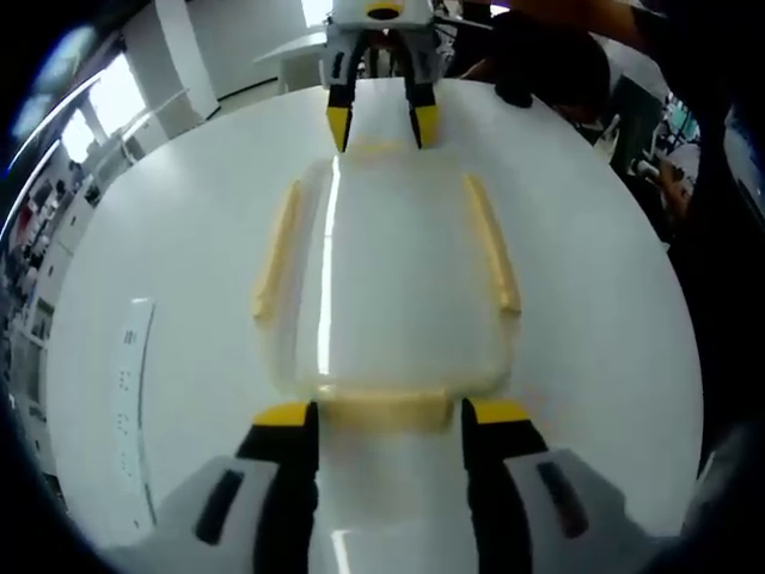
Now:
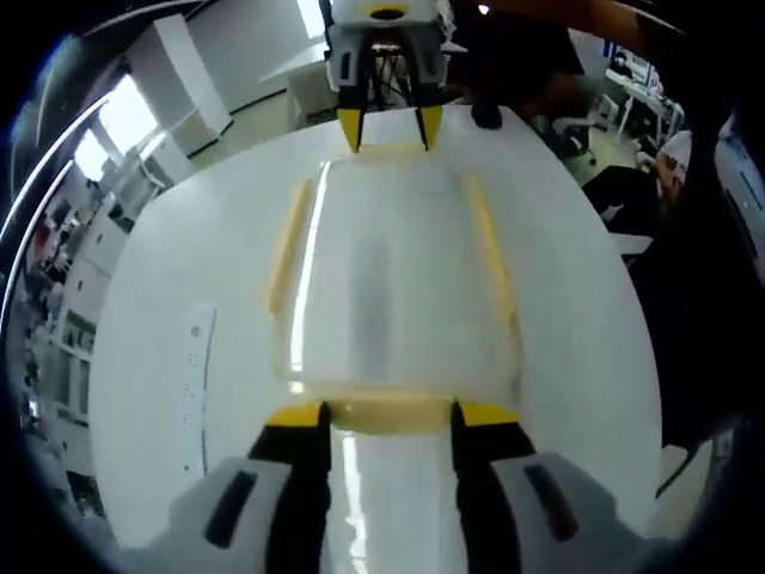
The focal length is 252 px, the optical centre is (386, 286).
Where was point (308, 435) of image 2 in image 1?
on the gripper
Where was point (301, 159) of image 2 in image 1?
[290, 117]
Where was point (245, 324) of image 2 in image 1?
[187, 336]
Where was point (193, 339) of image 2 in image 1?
[127, 349]
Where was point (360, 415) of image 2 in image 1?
moved
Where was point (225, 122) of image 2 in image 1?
[212, 108]
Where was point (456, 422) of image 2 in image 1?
on the gripper
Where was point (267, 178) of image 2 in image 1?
[243, 138]
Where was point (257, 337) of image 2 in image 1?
[203, 360]
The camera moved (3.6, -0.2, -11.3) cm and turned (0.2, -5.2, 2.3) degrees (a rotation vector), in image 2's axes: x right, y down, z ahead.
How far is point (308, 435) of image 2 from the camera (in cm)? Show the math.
Match in image 1: it moves with the camera, so can't triangulate
Depth: about 7.8 cm
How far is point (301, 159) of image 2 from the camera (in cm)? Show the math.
Match in image 1: (290, 117)
Lens distortion: too large to triangulate
Depth: about 41.9 cm
